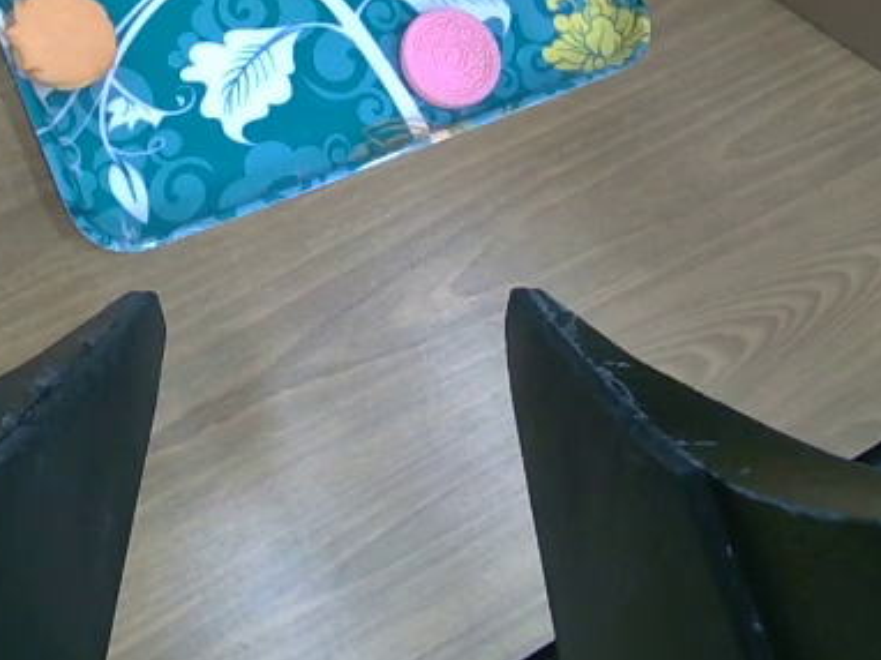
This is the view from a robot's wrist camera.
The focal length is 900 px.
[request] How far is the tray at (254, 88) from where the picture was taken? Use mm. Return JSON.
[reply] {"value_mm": 365}
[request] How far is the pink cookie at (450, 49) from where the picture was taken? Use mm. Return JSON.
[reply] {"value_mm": 383}
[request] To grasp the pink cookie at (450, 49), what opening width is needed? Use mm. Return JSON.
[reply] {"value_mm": 43}
